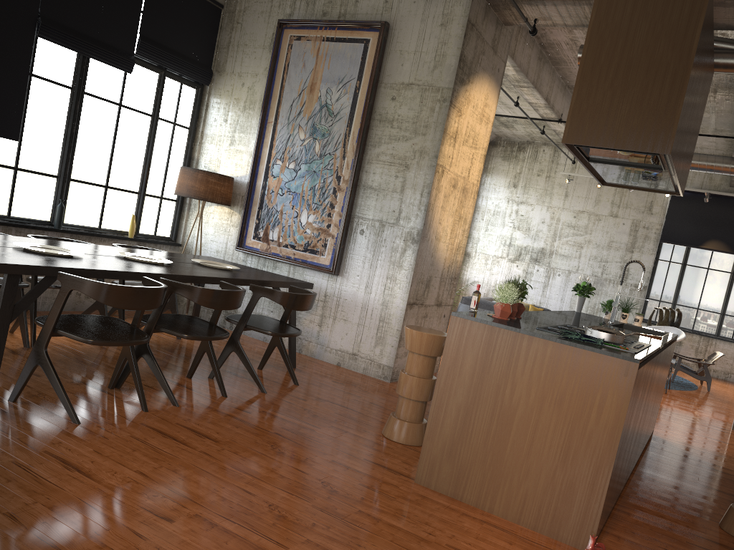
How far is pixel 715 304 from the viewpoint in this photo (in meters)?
15.9

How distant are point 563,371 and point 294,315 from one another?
12.5 ft

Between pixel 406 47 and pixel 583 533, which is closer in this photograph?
pixel 583 533

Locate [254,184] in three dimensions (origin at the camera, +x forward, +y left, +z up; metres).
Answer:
(8.56, 1.51, 1.50)

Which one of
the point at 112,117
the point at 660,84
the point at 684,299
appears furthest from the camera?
the point at 684,299

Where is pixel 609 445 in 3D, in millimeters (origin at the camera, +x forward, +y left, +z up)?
(3923, -1498, -929)

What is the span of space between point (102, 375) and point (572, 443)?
3.92m

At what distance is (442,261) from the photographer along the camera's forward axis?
26.8 ft

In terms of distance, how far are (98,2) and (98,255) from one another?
11.5 feet

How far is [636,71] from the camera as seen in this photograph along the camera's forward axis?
3.95 metres

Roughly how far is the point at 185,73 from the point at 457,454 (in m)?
6.64

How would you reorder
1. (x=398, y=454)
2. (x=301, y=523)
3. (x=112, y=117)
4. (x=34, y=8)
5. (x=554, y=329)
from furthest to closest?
(x=112, y=117), (x=34, y=8), (x=398, y=454), (x=554, y=329), (x=301, y=523)

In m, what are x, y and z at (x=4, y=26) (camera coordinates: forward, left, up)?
(6.51, 3.71, 2.75)

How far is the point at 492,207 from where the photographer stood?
731 inches

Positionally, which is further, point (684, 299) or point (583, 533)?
point (684, 299)

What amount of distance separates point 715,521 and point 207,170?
7372 mm

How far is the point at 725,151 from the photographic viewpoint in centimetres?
1471

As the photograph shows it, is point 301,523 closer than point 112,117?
Yes

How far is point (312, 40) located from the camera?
8158mm

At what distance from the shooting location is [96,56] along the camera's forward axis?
7425 millimetres

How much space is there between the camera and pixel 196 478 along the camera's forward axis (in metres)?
3.87

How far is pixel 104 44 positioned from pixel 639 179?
20.2ft

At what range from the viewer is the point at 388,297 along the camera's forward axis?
7.62 meters
